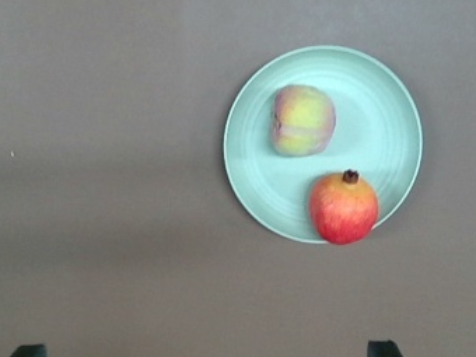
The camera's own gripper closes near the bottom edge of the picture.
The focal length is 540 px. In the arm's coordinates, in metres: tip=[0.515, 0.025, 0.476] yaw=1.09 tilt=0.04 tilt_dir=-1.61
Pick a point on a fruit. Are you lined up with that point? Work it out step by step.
Fruit: at (342, 198)
Where the gripper would land: (245, 152)
Error right in the picture ≈ 0.105 m
Error up in the picture ≈ -0.044 m
Picture right, in the arm's axes = (cos(yaw), sin(yaw)) = (cos(1.09), sin(1.09)) = (0.462, 0.887)
Picture up, in the arm's axes = (-sin(yaw), cos(yaw)) = (-0.887, 0.462)
Move = error right * picture right + error up * picture up = 0.105 * (0.462, 0.887) + (-0.044) * (-0.887, 0.462) = (0.088, 0.073) m
New position = tip + move = (0.515, 0.025) + (0.088, 0.073) = (0.603, 0.098) m
Length of the move = sqrt(0.088^2 + 0.073^2) = 0.114 m
Lined up (within 0.02 m)? 0.114 >= 0.02, so no
